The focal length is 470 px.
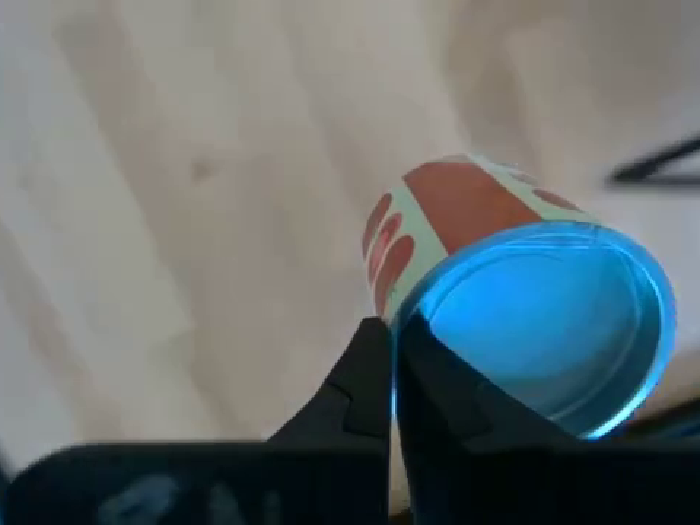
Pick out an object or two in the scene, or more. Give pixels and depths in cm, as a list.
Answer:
- red-labelled can (515,292): 11.5 cm

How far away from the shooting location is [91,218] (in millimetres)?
339

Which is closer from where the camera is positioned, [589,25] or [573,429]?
[573,429]

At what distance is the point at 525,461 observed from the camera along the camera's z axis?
0.047 m

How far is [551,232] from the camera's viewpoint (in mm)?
95

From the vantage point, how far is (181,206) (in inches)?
13.33

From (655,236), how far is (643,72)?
11.8 cm

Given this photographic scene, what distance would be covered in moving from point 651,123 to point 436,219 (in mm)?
308

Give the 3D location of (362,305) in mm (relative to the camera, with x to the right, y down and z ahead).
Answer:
(9, 32, 353)

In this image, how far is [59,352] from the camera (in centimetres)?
35.6

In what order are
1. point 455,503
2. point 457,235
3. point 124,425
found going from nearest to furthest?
point 455,503
point 457,235
point 124,425

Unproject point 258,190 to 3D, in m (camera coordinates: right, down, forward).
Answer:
(-0.065, -0.052, 0.337)

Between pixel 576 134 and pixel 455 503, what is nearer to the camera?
pixel 455 503

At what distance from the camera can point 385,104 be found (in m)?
0.328

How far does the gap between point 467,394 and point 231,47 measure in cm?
31.7

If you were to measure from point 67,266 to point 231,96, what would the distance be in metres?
0.173

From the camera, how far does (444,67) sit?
32.5 centimetres

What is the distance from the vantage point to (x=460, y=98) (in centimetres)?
32.8
